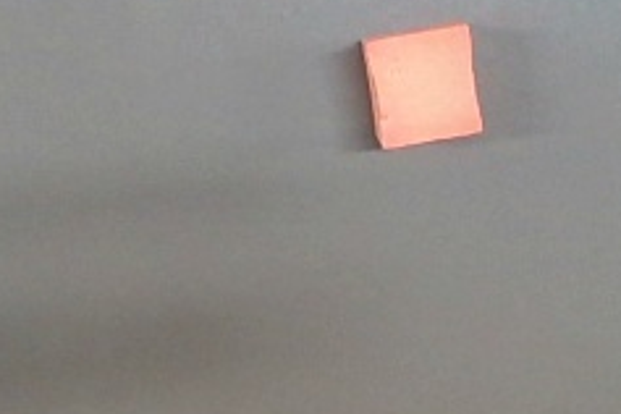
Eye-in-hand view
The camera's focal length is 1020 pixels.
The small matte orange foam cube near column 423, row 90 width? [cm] 6.1 centimetres.
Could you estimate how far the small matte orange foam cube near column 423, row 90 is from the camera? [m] 0.594 metres.
